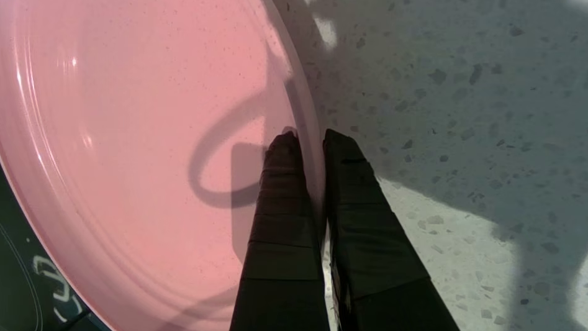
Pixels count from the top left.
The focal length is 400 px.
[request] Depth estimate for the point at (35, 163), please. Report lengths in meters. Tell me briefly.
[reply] Roughly 0.210 m.
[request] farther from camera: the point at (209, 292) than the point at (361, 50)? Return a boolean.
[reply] true
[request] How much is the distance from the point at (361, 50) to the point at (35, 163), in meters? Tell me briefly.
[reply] Looks like 0.185 m.
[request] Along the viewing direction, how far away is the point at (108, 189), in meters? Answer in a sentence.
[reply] It's 0.201 m away.
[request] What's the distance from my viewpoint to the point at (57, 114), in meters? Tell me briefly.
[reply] Roughly 0.198 m from the viewpoint.
